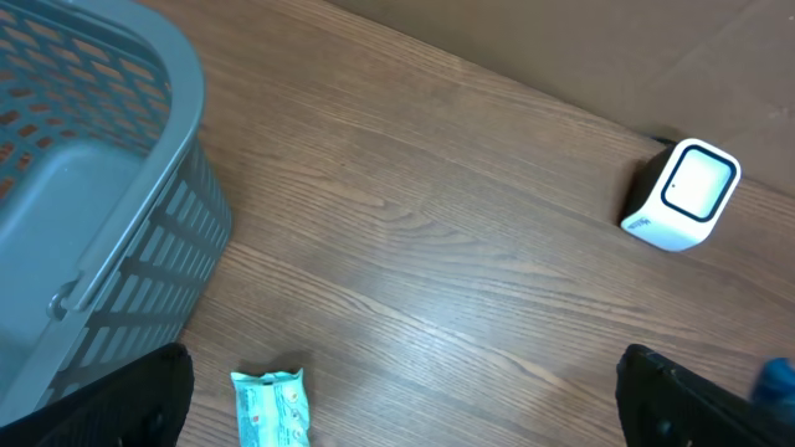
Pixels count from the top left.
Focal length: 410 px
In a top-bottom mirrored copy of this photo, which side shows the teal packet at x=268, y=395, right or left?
left
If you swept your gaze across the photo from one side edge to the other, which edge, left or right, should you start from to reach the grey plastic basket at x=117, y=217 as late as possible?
right
